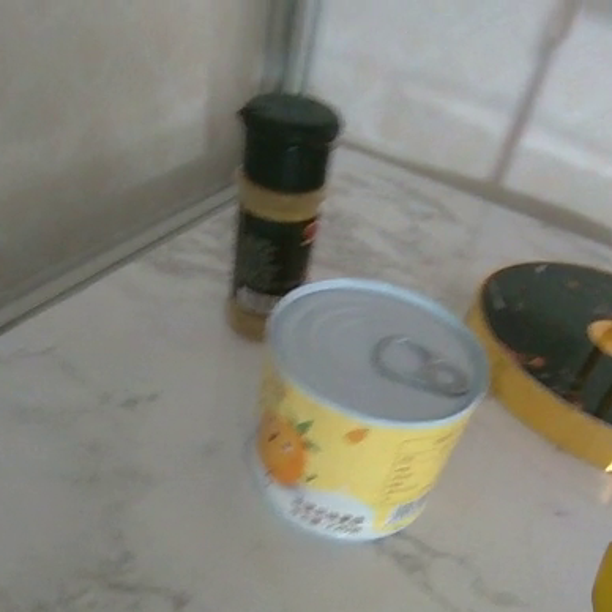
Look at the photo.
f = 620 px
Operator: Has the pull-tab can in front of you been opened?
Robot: No, it's still sealed.
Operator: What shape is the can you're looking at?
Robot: It is a short, wide cylinder.
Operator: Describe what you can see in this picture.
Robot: A yellow can with a pull-tab lid stands on a white marbled surface, with a dark-capped seasoning bottle behind it and a round yellow-and-black object to the right.
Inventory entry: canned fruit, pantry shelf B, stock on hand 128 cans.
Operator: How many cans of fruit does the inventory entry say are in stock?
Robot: 128 cans
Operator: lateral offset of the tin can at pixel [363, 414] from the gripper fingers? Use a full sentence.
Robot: The lateral offset of the tin can at pixel [363, 414] from the gripper fingertips is 2.3 centimeters to the right.
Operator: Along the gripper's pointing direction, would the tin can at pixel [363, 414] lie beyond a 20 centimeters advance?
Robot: no
